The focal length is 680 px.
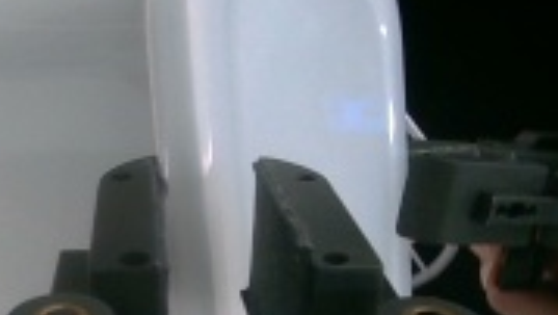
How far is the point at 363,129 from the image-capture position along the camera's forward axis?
0.20 metres

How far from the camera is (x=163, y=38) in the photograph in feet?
0.43

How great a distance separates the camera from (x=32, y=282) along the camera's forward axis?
17.0 cm

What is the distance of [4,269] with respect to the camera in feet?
0.57

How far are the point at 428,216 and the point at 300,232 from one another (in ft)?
0.37

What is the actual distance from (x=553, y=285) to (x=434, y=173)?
3.67 inches

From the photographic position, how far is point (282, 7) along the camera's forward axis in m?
0.17

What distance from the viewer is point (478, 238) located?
20.1cm

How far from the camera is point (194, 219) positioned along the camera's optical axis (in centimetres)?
12.9

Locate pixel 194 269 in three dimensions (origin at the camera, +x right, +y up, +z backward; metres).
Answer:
(-0.016, -0.022, -0.129)

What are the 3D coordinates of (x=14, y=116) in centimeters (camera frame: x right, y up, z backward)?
(-7.0, 1.1, -17.2)

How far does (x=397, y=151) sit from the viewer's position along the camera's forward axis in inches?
8.30

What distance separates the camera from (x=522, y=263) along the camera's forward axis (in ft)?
0.82

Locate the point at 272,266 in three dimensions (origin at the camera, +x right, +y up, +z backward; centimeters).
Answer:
(-0.1, -1.6, -9.8)

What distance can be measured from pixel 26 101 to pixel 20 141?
0.42 inches
